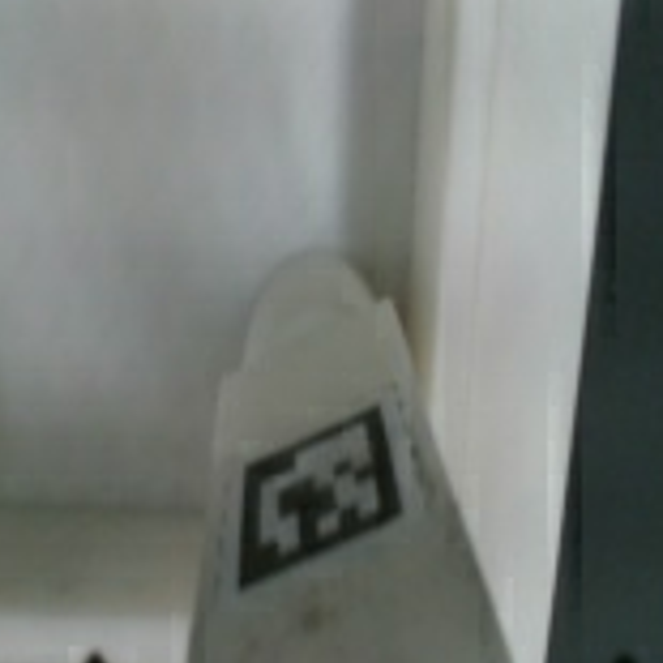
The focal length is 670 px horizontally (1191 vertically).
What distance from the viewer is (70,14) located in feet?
0.444

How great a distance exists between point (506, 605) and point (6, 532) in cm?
10.7

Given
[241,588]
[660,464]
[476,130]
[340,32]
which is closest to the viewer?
[241,588]

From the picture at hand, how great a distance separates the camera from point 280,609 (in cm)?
7.6

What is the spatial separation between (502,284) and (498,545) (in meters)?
0.030

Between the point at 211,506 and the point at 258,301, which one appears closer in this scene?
the point at 211,506

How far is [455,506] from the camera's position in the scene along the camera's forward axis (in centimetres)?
7.9

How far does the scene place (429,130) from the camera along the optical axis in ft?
0.446

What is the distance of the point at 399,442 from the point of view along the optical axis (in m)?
0.091

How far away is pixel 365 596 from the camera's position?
0.073 m

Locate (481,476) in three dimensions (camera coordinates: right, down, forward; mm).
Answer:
(29, 16, 131)

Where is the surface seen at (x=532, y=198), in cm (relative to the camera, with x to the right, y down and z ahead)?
(3.6, -1.3, 12.2)

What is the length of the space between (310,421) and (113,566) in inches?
2.53

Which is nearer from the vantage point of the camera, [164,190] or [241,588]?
[241,588]

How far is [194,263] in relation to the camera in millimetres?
146

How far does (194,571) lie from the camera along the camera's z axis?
0.472ft

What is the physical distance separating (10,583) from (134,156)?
56mm

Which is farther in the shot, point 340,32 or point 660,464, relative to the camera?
point 660,464

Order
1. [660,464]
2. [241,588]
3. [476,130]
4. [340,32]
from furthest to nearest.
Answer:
[660,464], [340,32], [476,130], [241,588]

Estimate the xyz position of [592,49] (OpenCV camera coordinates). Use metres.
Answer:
(0.045, -0.027, 0.118)

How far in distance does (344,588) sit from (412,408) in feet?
0.082

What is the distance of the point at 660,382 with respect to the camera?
0.162 m

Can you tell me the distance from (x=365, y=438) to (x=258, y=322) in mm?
56
